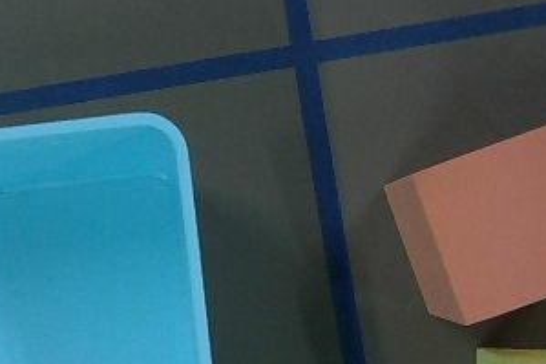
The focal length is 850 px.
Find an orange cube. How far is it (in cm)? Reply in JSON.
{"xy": [504, 227], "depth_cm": 32.2}
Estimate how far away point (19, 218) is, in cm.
38.3
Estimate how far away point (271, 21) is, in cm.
38.2
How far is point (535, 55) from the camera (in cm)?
37.6
